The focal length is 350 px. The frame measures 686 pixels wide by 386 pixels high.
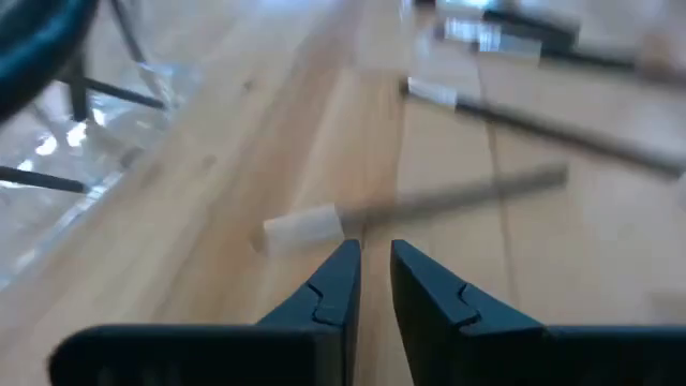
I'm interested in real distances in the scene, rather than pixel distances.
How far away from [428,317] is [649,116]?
193mm

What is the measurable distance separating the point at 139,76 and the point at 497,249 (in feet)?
0.79

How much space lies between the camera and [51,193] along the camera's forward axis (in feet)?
0.52

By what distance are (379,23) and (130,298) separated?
265 mm

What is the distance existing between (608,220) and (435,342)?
11.1 cm

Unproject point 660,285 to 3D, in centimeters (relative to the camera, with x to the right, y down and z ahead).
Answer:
(10.7, 3.0, 11.7)

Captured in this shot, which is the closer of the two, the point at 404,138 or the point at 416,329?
the point at 416,329

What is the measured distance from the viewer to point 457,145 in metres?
0.17

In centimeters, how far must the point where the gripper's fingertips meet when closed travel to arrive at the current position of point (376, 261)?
1.9

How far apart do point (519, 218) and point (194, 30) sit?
288 mm

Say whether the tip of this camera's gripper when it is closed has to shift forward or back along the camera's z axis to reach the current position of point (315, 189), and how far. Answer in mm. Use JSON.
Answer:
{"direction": "forward", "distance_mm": 46}

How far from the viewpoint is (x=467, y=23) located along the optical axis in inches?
10.91

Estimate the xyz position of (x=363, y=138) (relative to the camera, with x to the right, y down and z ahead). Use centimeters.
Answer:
(1.0, -3.0, 18.0)

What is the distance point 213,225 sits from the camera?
14.4 centimetres

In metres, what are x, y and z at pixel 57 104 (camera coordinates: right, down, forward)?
(-0.172, -0.055, 0.205)

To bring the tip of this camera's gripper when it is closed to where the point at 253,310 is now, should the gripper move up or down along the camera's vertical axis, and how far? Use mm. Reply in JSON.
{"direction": "down", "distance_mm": 20}

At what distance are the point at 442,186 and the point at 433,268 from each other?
76 millimetres

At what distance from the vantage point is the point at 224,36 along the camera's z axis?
278 millimetres

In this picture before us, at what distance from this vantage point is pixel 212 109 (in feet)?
0.66

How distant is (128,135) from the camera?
0.19 metres

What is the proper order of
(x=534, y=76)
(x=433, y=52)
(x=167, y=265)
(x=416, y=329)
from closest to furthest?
(x=416, y=329) < (x=167, y=265) < (x=534, y=76) < (x=433, y=52)

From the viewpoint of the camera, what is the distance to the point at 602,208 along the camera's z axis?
141 mm

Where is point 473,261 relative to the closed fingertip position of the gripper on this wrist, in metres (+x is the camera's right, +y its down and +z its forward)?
(0.037, 0.005, 0.017)

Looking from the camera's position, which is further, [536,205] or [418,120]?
[418,120]

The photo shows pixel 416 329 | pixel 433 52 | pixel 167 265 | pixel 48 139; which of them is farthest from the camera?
pixel 433 52

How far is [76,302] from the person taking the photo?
122 millimetres

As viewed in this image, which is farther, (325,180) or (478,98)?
(478,98)
